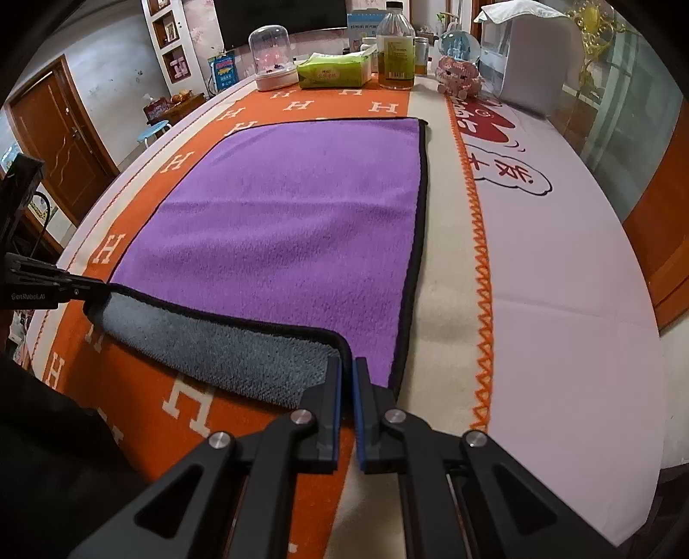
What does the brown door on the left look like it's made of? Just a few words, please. Brown wood, it seems
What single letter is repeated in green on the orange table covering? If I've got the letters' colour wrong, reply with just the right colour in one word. White
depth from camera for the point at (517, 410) about 0.125 m
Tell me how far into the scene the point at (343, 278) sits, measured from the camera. about 0.173 m
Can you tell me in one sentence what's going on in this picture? Black grippers hold the near edge of a purple cloth with a grey underside, partly folded over on a table, with a bottle, a tissue pack and other household items at the far end.
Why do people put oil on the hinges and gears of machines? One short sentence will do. Oil reduces friction so the parts move smoothly and wear out more slowly.
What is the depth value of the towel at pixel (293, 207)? about 0.213 m
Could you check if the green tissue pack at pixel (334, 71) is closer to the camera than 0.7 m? yes
